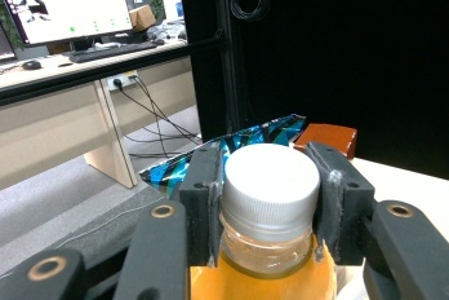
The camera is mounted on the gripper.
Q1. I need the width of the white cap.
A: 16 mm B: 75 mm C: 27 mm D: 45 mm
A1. C

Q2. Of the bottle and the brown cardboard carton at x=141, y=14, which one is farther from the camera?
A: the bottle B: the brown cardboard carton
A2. B

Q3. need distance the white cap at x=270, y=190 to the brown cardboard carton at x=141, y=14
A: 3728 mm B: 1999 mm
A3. B

